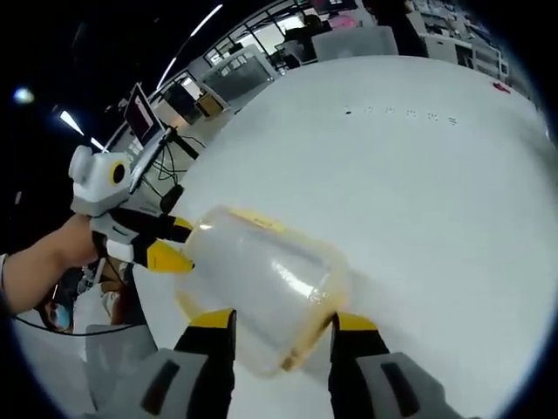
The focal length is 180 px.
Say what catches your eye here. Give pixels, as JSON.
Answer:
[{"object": "container", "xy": [261, 278]}]

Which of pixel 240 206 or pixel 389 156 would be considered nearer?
pixel 389 156

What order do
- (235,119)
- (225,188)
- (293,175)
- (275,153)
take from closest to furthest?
(293,175), (275,153), (225,188), (235,119)

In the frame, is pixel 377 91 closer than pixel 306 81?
Yes

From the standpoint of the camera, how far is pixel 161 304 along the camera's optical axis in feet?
0.98

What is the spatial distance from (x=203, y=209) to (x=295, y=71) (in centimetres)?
80.2

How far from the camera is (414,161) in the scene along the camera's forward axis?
18.5 centimetres

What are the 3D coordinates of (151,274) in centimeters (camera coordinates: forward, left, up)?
(37.6, 33.3, -13.4)

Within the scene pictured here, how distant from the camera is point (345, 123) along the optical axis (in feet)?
0.93

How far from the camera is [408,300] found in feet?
0.42

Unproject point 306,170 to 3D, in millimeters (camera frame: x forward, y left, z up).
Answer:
(271, -40, 79)

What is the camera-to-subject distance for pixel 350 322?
0.279ft

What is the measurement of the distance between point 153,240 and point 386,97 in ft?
1.52

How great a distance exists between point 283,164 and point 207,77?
1.04 meters

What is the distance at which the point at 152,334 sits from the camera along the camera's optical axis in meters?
0.27

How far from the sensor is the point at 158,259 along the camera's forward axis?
0.14 meters

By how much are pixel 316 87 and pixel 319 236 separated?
18.68 inches

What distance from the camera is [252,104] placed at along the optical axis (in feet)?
2.02
